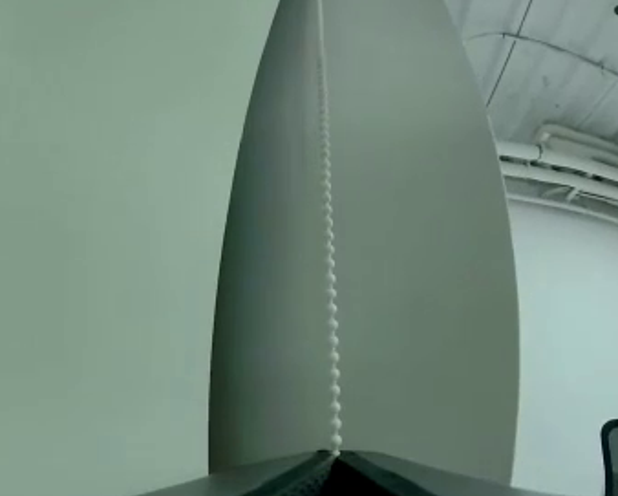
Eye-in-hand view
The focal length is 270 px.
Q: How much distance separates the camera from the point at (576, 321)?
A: Maybe 142.3 cm.
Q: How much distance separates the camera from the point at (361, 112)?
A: Maybe 18.0 cm.
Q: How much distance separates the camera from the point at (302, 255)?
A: Maybe 14.7 cm.
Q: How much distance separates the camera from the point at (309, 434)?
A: Maybe 11.0 cm.
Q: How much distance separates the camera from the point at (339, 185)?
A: Maybe 15.9 cm.
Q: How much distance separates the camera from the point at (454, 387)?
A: Maybe 11.0 cm.
